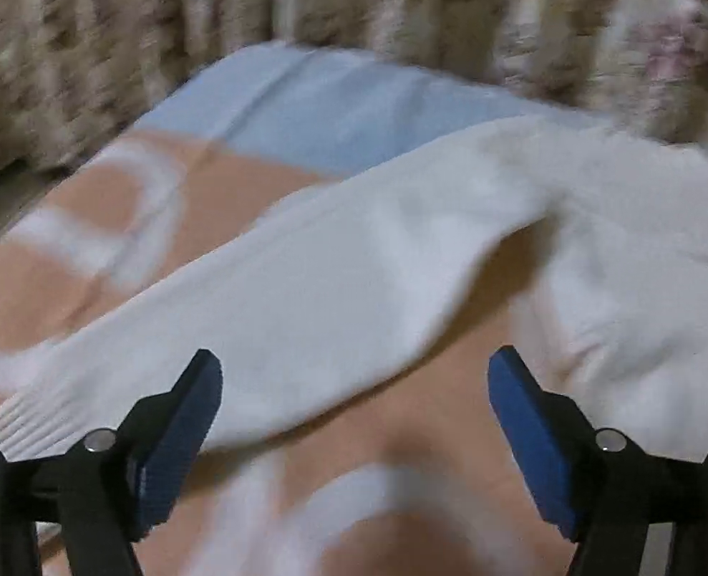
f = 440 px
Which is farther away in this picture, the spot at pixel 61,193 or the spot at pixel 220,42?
The spot at pixel 220,42.
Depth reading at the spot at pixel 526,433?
8.9 centimeters.
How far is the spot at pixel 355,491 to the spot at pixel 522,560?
7.7 centimeters.
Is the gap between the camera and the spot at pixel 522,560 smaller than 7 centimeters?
No.
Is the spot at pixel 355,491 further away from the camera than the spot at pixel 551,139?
No.
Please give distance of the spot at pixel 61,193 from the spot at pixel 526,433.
30.1 centimeters.
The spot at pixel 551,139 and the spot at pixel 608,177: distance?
6.5 centimeters.
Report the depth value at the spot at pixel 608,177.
33.8 centimeters.
